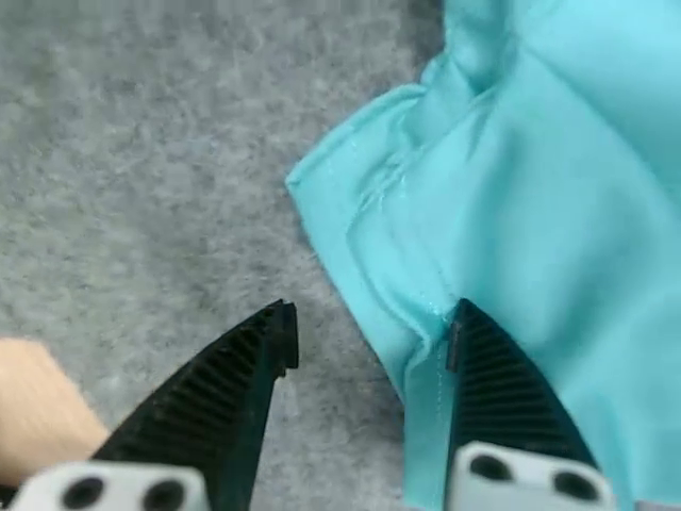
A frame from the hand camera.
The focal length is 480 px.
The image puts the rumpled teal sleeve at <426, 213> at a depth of 10.3cm.
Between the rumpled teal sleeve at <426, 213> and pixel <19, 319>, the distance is 11.3cm.
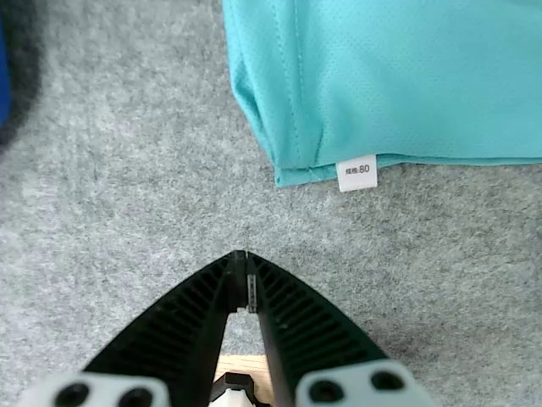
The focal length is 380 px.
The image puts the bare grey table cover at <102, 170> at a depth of 15.6cm.
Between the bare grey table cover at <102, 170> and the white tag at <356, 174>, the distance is 10.2cm.
